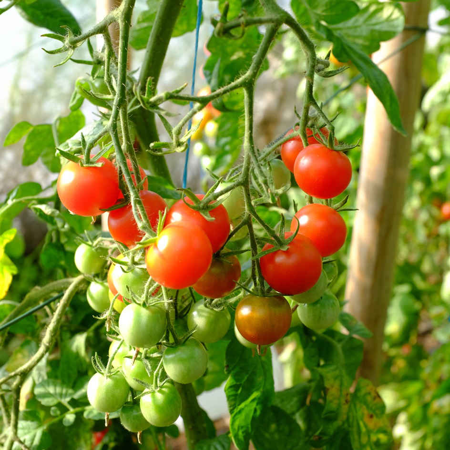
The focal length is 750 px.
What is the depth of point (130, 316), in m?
0.367
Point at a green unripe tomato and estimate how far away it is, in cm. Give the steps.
Position in the image: (142, 325)
Opposite edges: (118, 325), (166, 324)
Size in pixels = sqrt((166 - 118)^2 + (325 - 324)^2) = 48 px
Actual size: about 2.3 cm
Distance = focal length * actual size / size in pixels = 750 * 2.3 / 48 = 35.9 cm
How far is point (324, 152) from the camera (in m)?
0.385
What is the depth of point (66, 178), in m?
0.375
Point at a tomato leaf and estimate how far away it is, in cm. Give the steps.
Position in the image: (53, 392)
Opposite edges: (34, 391), (73, 393)
Size in pixels = sqrt((73 - 34)^2 + (393 - 391)^2) = 39 px
Actual size: about 2.9 cm
Distance = focal length * actual size / size in pixels = 750 * 2.9 / 39 = 55.8 cm
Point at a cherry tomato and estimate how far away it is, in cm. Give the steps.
Position in the image: (197, 219)
Opposite edges: (171, 207), (229, 233)
Size in pixels = sqrt((229 - 171)^2 + (233 - 207)^2) = 64 px
Actual size: about 3.1 cm
Distance = focal length * actual size / size in pixels = 750 * 3.1 / 64 = 36.3 cm
